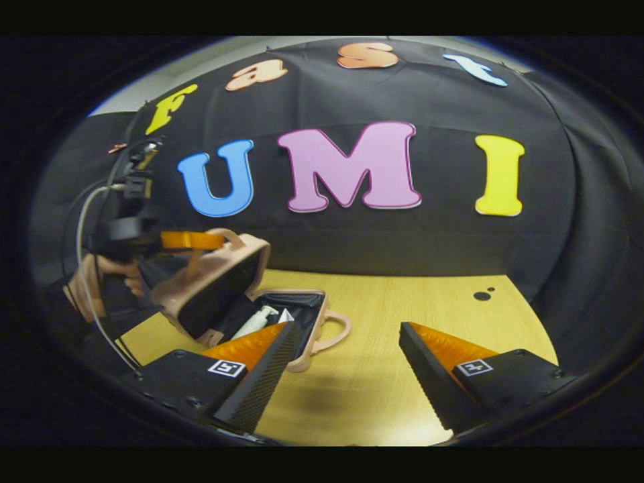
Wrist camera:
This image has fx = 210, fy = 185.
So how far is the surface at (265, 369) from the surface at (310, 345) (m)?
0.370 m
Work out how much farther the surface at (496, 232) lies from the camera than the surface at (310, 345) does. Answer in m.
0.059 m
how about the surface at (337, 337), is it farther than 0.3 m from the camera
yes
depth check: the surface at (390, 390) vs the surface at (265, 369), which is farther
the surface at (390, 390)
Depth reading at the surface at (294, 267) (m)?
0.737 m
